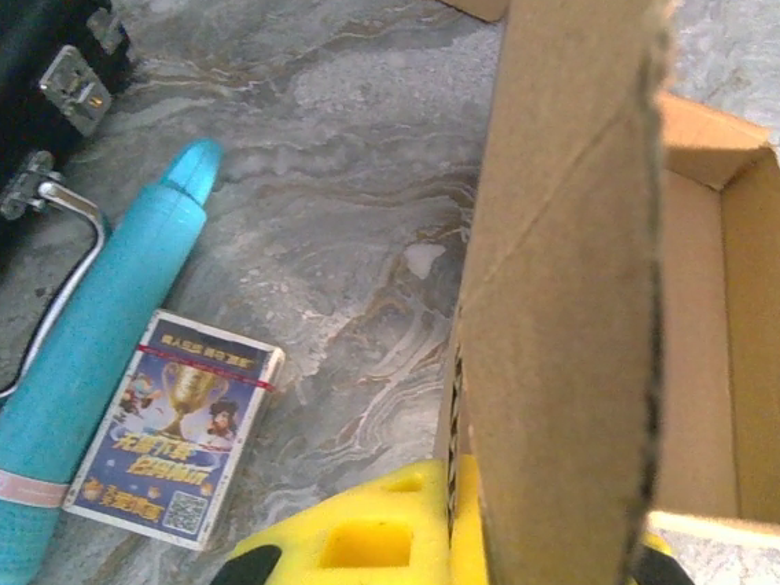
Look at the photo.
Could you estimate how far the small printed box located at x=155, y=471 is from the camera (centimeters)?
Approx. 22.3 cm
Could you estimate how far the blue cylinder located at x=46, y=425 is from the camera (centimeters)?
Approx. 21.0 cm
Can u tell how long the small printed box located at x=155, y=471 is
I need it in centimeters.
Approx. 8.7 cm
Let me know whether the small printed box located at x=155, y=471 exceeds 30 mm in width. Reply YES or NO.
YES
